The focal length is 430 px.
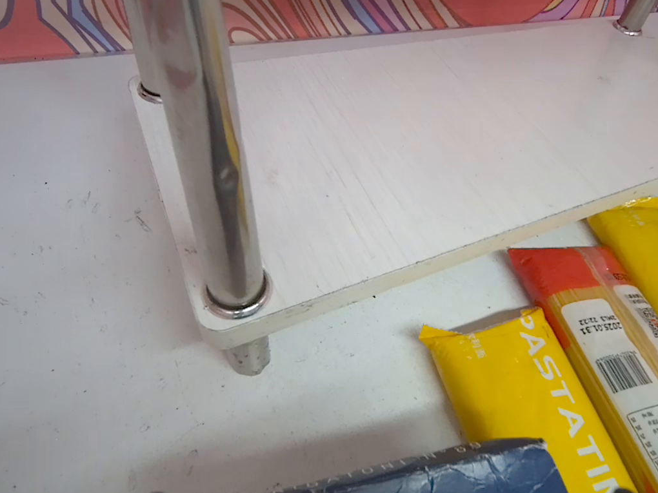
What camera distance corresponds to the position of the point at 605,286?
0.27 meters

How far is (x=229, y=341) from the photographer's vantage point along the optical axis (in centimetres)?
20.6

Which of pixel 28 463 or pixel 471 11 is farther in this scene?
pixel 471 11

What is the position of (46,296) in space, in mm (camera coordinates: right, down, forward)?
(-165, 29, 281)

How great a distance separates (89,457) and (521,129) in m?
0.33

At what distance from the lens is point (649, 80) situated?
0.37 meters

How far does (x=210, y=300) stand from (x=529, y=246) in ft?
0.81

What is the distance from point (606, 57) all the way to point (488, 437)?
360 mm

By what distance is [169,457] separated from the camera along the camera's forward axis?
225 mm

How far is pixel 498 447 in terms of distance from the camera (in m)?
0.17

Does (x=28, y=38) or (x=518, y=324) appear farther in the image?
(x=28, y=38)

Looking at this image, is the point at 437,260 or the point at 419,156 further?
the point at 419,156

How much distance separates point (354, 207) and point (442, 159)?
0.248ft

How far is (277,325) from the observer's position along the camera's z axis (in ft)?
0.69

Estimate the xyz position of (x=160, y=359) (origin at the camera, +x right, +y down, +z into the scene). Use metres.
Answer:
(-0.093, 0.061, 0.258)

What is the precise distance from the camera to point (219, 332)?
0.20 m

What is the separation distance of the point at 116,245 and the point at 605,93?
0.39 meters

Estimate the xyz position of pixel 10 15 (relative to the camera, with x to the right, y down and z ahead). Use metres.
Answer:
(-0.278, -0.190, 0.437)

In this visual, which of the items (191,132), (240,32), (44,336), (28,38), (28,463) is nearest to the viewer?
(191,132)

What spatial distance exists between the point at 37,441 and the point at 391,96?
0.936 feet

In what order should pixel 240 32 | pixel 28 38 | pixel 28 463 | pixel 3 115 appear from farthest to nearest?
pixel 240 32
pixel 28 38
pixel 3 115
pixel 28 463

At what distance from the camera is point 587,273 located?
278 mm

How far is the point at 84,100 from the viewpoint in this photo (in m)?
0.40
